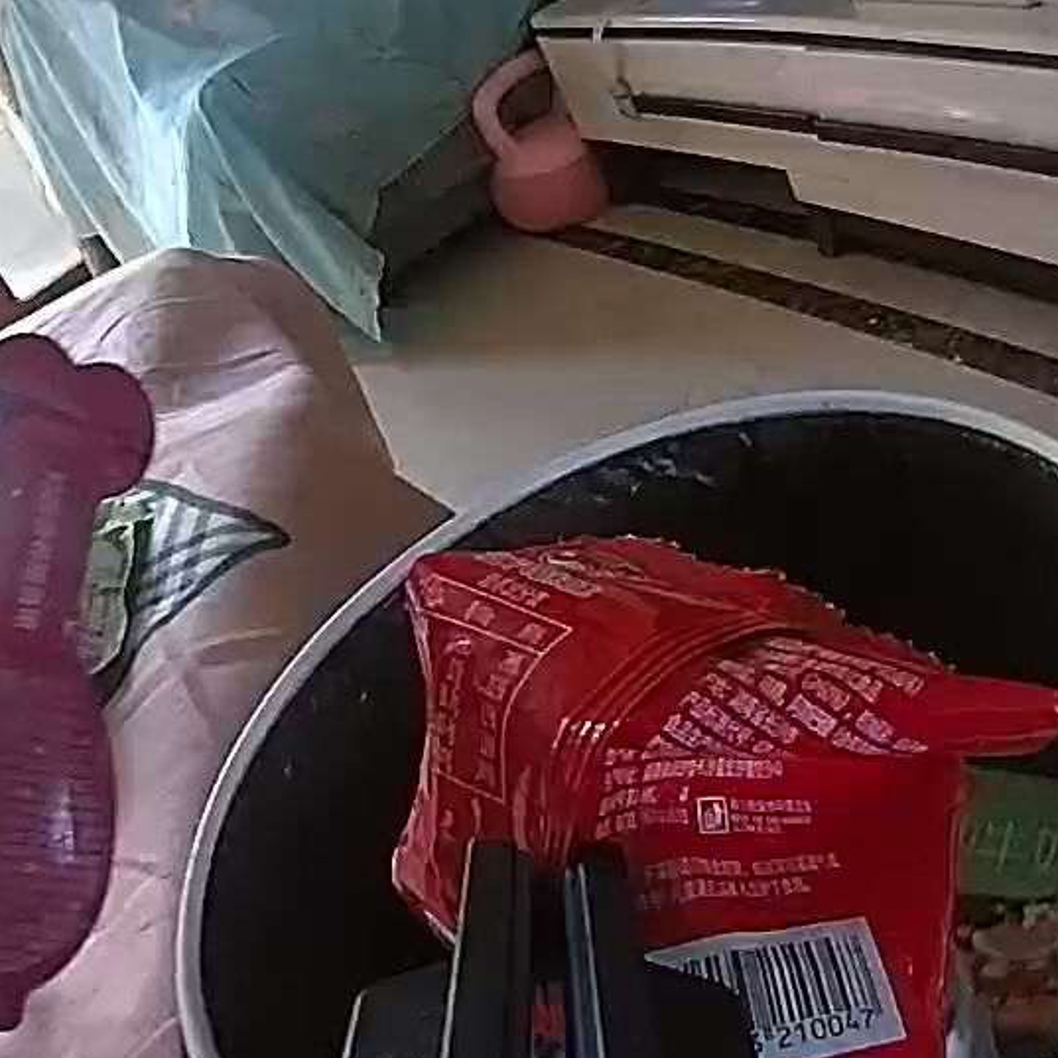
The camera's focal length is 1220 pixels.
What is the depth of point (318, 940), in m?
0.250
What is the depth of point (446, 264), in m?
1.823
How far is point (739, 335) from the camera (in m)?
1.343
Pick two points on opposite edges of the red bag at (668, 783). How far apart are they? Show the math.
Real span ≈ 6.8 cm
Opposite edges: (423, 688), (957, 895)
Span in the image = √((957 - 423)² + (895 - 688)²) = 573 px
